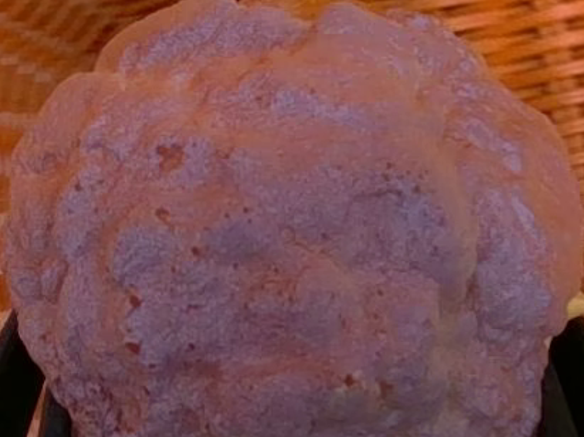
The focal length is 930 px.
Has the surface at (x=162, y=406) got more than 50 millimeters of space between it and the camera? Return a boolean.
true
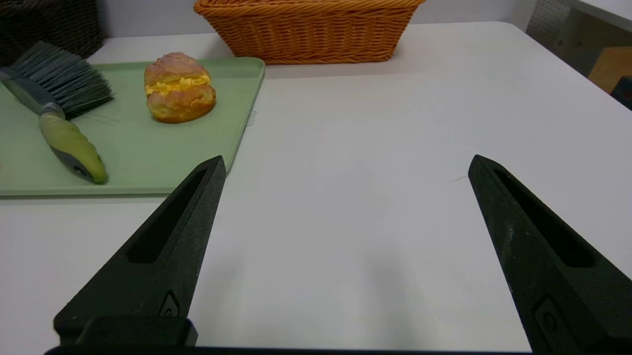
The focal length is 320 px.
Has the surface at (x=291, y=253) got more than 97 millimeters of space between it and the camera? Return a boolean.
true
